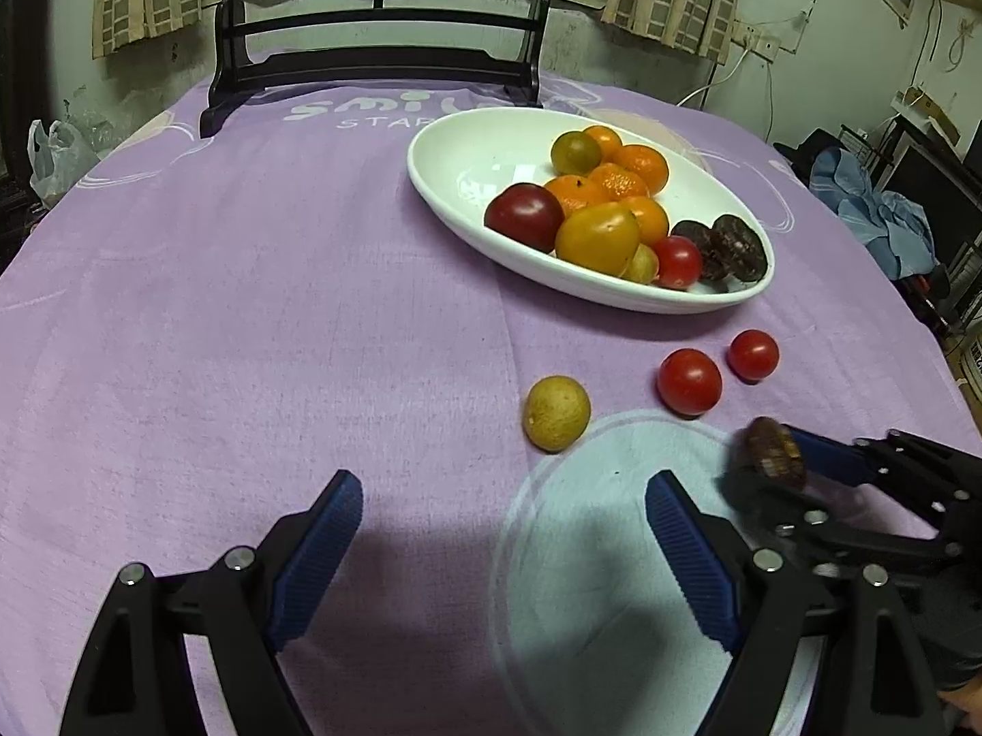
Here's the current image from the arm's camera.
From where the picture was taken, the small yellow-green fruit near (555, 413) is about 15 cm away.
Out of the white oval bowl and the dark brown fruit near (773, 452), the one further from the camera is the white oval bowl.
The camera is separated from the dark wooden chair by 35 cm.
